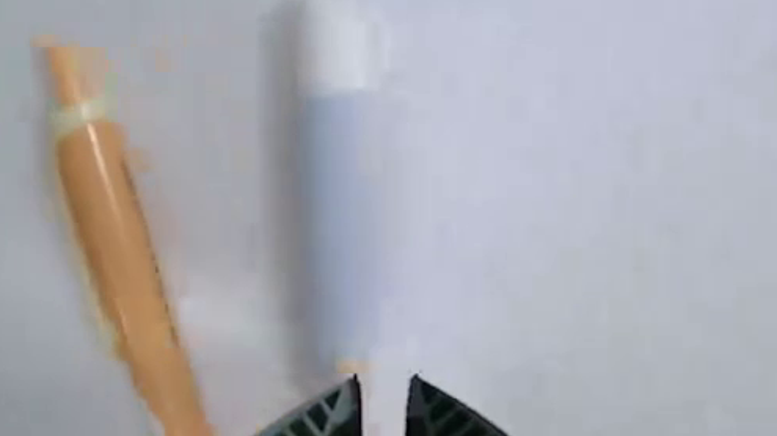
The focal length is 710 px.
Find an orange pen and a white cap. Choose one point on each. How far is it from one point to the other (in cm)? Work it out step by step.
Orange pen: at (126, 290), depth ≈ 14.3 cm
White cap: at (339, 47), depth ≈ 13.3 cm
Difference across the image ≈ 6.3 cm
Depth difference = 14.3 - 13.3 = 1.0 cm
Distance = √(difference across the image² + depth difference²) = √(6.3² + 1.0²) = 6.4 cm
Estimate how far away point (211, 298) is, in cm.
14.7
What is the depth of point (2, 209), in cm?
13.9
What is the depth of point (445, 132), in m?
0.14
